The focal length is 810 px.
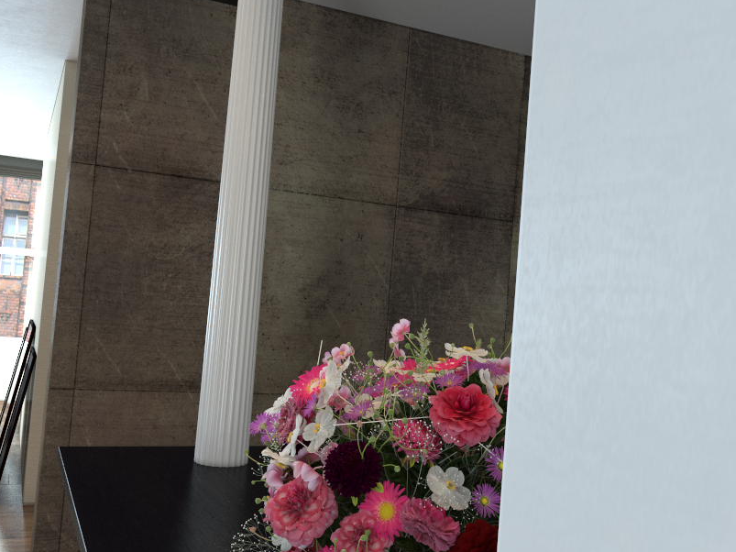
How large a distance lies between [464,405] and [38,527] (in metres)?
3.14

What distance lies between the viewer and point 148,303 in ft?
12.5

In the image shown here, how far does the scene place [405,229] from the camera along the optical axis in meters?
4.33

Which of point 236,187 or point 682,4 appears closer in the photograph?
point 682,4

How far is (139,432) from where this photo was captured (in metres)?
3.79

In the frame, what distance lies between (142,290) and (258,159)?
1344 millimetres

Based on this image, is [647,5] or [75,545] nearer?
[647,5]

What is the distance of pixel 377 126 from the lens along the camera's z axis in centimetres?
426

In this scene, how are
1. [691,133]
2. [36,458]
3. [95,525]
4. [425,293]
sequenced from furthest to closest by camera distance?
[36,458]
[425,293]
[95,525]
[691,133]

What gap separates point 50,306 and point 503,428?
16.6 ft

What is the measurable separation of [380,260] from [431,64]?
3.63 feet

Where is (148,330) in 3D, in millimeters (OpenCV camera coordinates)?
(-1013, 252, 3807)

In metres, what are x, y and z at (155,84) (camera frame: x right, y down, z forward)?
(-0.99, -0.89, 3.82)

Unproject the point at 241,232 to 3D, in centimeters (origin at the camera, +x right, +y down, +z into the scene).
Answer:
(-42, -14, 270)

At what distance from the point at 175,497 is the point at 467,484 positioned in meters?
1.35

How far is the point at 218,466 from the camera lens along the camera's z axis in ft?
8.76

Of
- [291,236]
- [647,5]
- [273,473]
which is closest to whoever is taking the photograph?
[647,5]

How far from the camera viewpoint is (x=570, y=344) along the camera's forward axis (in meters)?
0.31

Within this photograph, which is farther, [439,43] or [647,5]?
[439,43]

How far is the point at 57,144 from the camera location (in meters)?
5.64

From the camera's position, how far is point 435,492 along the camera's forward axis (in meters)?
1.03

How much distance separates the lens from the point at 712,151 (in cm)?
25

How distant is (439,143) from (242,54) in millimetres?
1857
